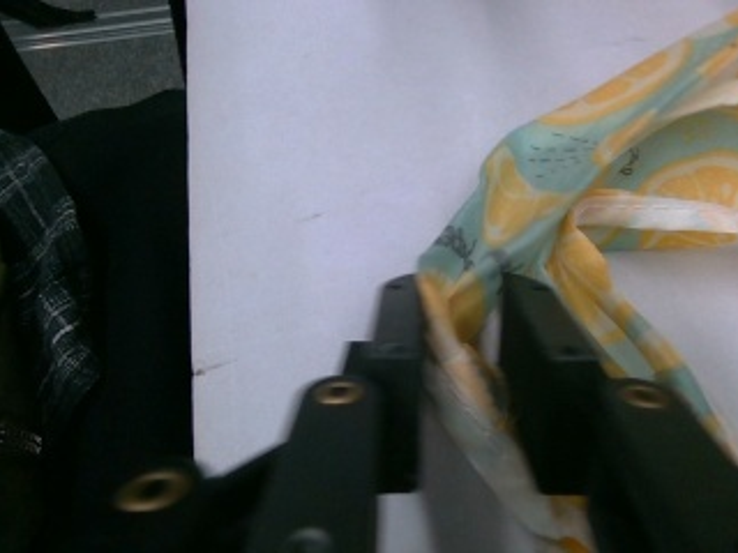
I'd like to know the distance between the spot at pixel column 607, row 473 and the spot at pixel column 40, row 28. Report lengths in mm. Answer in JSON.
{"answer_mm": 1449}
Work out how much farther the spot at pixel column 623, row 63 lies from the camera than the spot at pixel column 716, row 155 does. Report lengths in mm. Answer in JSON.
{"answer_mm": 39}
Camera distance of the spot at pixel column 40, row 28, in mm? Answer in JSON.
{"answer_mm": 1161}
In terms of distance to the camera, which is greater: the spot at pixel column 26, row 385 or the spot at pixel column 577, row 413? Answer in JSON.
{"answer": "spot at pixel column 26, row 385"}
